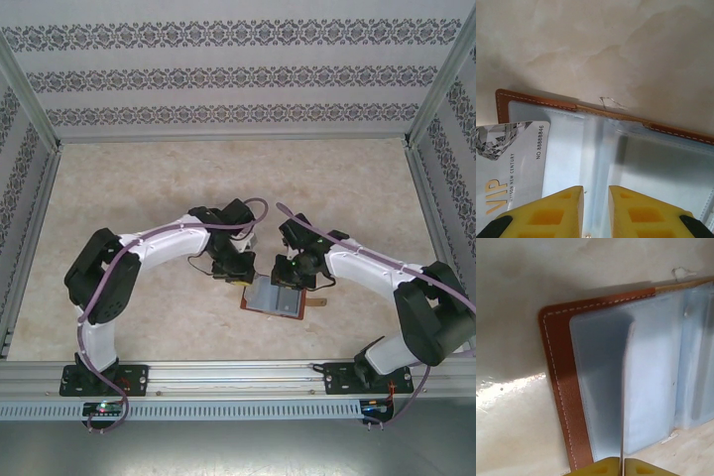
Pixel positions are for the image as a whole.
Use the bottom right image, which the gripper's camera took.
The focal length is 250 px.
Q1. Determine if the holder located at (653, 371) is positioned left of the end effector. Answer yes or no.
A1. No.

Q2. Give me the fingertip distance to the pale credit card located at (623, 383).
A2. 5.5 cm.

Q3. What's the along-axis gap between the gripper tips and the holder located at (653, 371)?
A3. 6.3 cm.

